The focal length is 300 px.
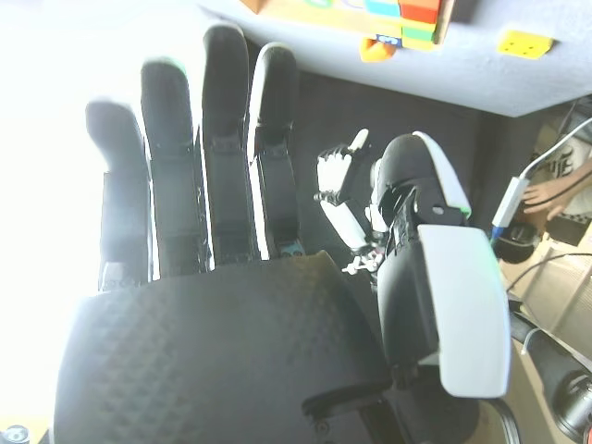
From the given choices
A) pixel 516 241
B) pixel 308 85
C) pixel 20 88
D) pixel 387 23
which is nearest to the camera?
pixel 387 23

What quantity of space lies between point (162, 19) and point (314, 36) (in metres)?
0.236

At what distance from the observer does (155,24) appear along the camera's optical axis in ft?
1.416

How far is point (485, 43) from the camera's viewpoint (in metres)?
0.327

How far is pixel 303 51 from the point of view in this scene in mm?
553

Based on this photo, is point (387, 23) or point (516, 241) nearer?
point (387, 23)

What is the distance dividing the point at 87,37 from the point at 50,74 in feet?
0.234

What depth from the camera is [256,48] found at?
0.586 metres

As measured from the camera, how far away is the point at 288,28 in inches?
17.62

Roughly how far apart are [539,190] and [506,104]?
540 millimetres

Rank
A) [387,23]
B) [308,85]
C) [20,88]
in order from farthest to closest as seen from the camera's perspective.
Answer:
[308,85]
[20,88]
[387,23]

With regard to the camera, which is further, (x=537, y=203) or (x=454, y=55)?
(x=537, y=203)

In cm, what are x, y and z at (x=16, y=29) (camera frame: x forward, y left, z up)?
(32.9, 34.4, 25.5)

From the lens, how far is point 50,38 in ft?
1.166

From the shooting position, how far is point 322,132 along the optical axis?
2.543 feet

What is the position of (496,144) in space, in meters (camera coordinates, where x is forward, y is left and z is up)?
(0.883, -0.611, 0.287)

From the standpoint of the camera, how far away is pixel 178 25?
45.6 cm

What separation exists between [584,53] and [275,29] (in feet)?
1.345

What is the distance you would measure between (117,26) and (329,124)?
0.503 m

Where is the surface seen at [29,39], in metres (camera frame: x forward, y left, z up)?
(0.341, 0.337, 0.249)

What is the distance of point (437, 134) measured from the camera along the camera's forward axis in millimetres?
843

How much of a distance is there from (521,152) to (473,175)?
0.154 metres

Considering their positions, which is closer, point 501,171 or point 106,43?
point 106,43
